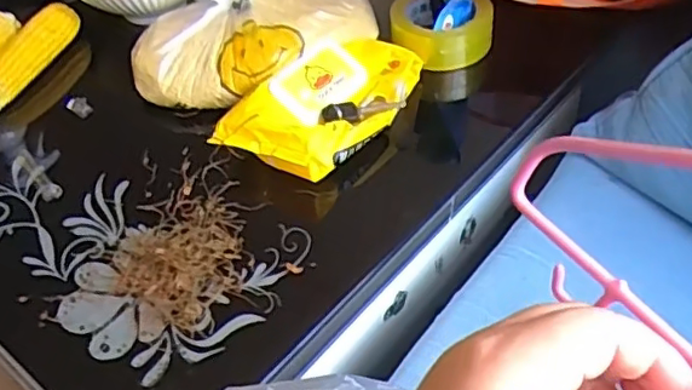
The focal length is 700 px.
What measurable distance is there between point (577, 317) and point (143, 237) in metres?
0.47

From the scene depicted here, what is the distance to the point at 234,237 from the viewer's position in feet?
1.96

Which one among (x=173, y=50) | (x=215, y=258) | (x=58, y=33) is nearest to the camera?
(x=215, y=258)

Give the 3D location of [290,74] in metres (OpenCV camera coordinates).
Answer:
(-0.053, -0.115, 0.672)

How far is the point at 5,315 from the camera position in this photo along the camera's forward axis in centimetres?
56.3

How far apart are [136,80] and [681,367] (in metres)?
0.65

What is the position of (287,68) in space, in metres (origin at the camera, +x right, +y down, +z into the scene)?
(-0.056, -0.121, 0.674)

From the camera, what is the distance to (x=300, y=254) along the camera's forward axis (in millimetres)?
587

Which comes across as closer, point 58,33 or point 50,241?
point 50,241

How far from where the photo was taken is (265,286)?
1.848ft

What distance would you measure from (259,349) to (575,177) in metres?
0.37

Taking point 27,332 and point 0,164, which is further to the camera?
point 0,164

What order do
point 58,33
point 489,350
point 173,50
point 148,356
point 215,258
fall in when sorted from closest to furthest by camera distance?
point 489,350
point 148,356
point 215,258
point 173,50
point 58,33

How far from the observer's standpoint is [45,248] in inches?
24.00

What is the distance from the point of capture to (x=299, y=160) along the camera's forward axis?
607 millimetres

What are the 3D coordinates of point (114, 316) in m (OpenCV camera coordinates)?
(-0.182, 0.096, 0.552)

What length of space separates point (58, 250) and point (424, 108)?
15.62 inches

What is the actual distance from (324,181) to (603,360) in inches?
17.53

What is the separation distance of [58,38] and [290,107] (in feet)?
1.10

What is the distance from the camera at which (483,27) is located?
0.75 meters

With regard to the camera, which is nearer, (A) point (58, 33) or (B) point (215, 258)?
(B) point (215, 258)

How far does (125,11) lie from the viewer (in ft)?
2.69

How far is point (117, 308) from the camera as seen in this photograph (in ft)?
1.82
